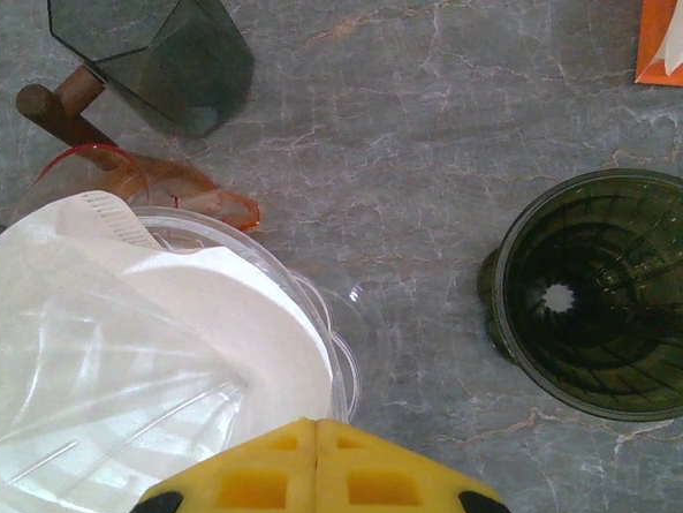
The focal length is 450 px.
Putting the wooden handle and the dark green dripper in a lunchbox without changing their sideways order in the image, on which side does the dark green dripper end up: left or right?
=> right
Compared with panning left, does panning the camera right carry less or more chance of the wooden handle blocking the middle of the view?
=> less
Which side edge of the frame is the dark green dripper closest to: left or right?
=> right
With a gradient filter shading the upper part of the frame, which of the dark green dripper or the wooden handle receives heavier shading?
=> the wooden handle
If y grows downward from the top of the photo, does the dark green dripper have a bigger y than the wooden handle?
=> yes
